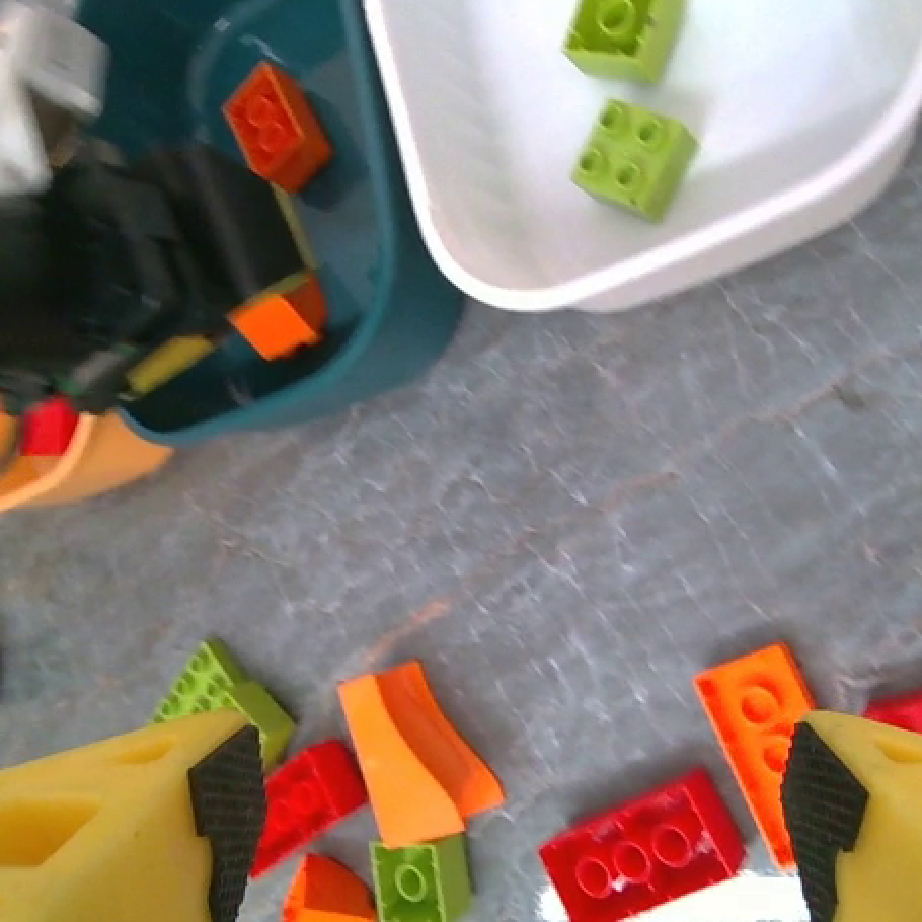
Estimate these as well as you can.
Relative to the red brick located at column 643, row 846, is the camera's pointing error a rightward one? Return JSON.
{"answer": "no"}
For someone facing the lens head-on, which arm, right or left, could reach the red brick located at column 643, row 846 without crossing their body? Return JSON.
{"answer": "left"}
